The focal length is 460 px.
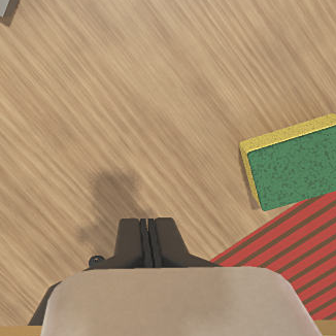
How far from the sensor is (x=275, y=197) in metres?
0.44

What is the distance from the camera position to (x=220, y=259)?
1.44m

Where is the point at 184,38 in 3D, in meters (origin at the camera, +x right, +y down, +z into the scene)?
(0.015, -0.119, 0.426)

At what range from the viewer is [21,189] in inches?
18.16

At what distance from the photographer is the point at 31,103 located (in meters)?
0.43

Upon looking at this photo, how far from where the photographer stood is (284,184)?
0.44 m

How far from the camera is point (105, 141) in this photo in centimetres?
45.2

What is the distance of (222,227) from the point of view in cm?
49.3

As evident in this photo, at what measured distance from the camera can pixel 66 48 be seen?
0.42 m

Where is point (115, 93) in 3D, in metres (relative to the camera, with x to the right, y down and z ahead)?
(-0.050, -0.072, 0.437)
